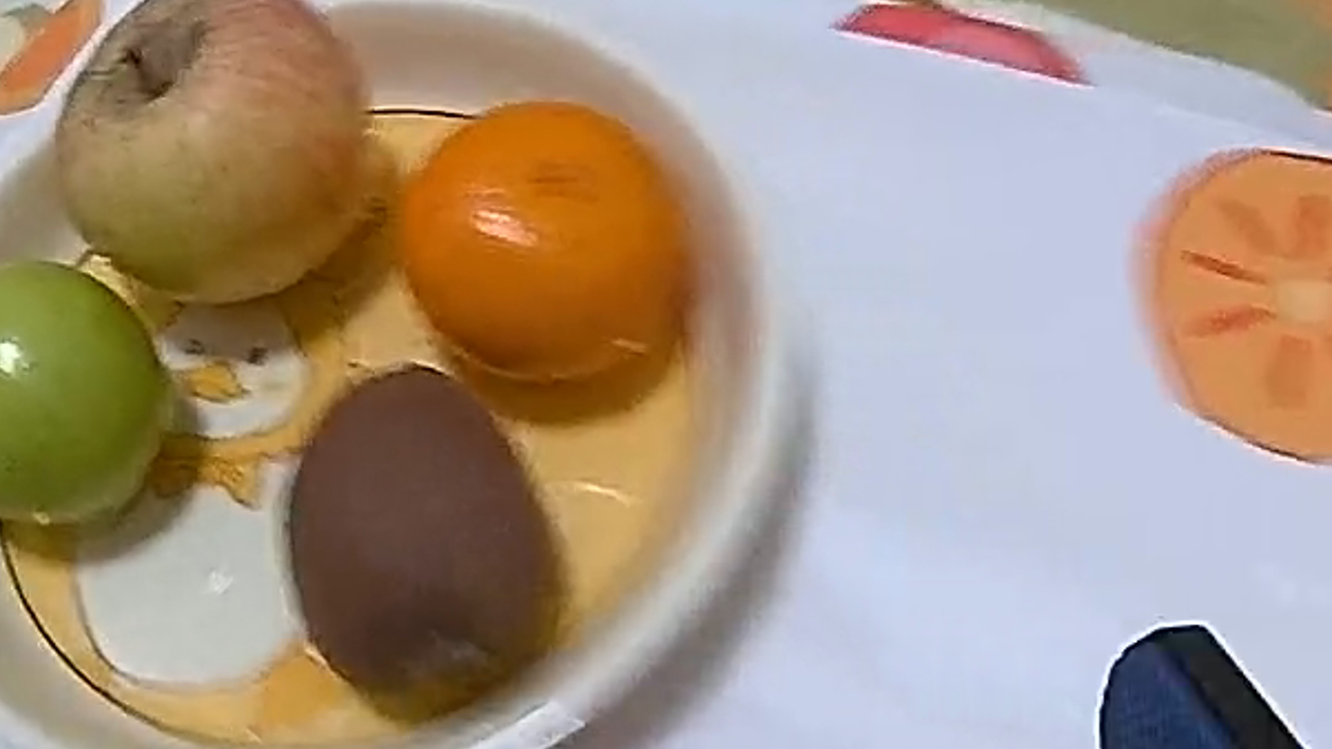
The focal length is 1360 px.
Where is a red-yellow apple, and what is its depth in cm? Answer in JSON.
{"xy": [213, 136], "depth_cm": 26.7}
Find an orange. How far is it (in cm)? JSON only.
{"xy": [546, 240], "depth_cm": 25.7}
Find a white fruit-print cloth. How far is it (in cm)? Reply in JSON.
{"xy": [962, 512], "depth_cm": 25.8}
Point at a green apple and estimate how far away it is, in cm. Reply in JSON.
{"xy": [36, 391], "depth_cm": 25.6}
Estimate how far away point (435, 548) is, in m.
0.230
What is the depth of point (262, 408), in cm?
29.6
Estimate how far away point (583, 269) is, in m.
0.257
